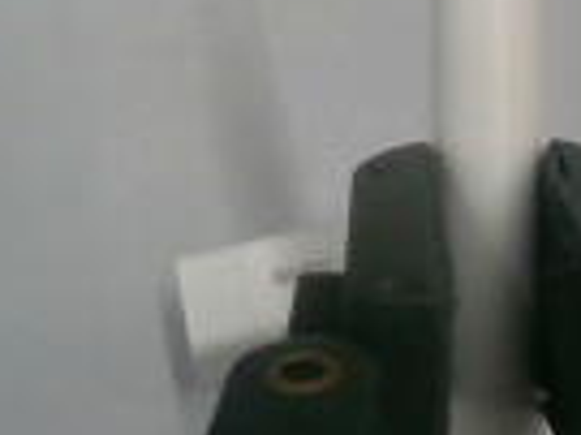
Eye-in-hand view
Relative to the camera, pixel x=557, y=75 sits at a depth of 21.0 centimeters.
Checking pixel x=15, y=118 against pixel x=471, y=118, the farther from the camera turns out to be pixel x=15, y=118.
Pixel x=268, y=36 appears at a camera distance of 22.0 centimeters.
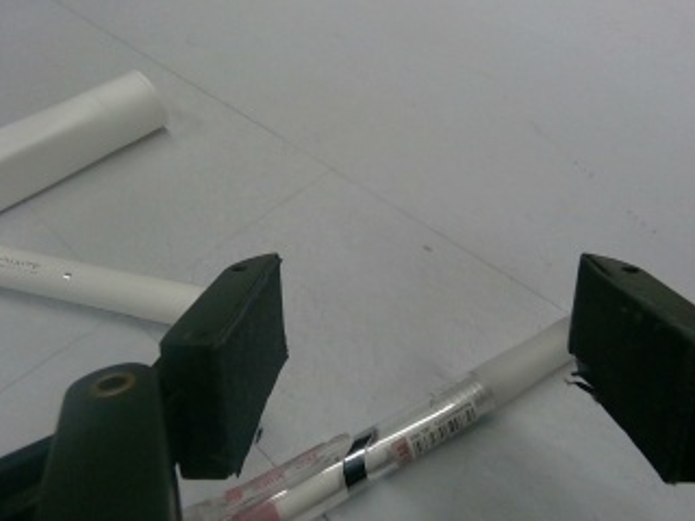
Relative to the camera, pixel x=326, y=79 sits at a depth of 24.2 centimeters.
Checking pixel x=1, y=72 against pixel x=122, y=357, the farther from the camera turns out to be pixel x=1, y=72.
Pixel x=135, y=224 appears at a camera distance of 17.9 centimeters.
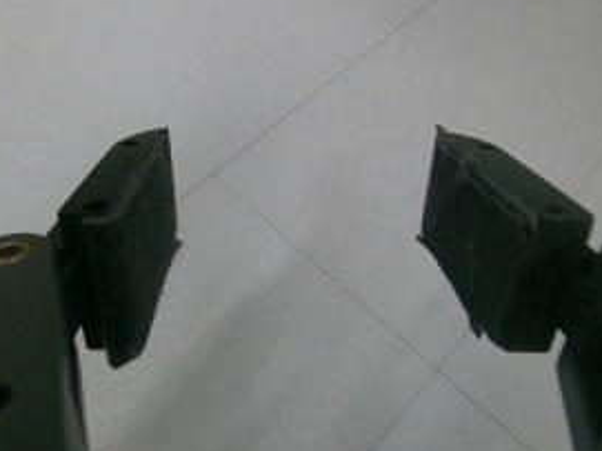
Relative to the camera, pixel x=320, y=345 sits at a depth of 13.8 centimeters.
Checking pixel x=380, y=358 against pixel x=32, y=45, the farther from the camera turns out to be pixel x=32, y=45.
Pixel x=32, y=9 appears at a camera distance of 20.4 centimeters.
